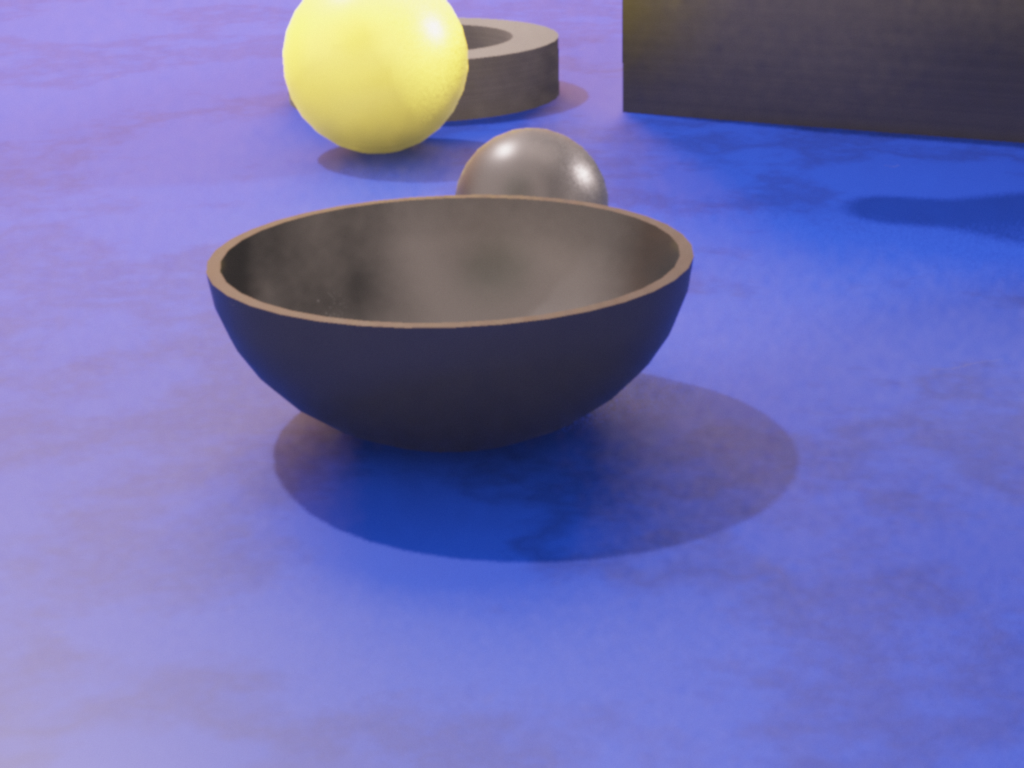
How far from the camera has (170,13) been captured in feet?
3.372

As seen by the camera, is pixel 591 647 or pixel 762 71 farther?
pixel 762 71

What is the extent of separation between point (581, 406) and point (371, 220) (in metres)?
0.094

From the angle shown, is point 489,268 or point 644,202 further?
point 644,202

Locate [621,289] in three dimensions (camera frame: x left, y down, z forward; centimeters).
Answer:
(-2.6, -2.2, 43.5)

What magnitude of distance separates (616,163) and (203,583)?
347mm

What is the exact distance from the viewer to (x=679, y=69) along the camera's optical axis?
0.722 metres

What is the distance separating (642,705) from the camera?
294 mm

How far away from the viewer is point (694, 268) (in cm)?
52.7

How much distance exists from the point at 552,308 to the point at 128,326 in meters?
0.119

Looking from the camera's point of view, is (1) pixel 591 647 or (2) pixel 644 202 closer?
(1) pixel 591 647

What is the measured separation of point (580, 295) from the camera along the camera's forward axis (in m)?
0.444

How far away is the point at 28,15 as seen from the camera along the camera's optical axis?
103.3 cm

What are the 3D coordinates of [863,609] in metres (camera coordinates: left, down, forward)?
(-0.062, 0.039, 0.324)

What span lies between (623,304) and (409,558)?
68 mm

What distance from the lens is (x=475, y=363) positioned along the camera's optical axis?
36.2 cm

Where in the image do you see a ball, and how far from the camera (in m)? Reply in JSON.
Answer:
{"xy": [375, 70], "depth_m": 0.638}

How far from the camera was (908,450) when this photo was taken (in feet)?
1.291
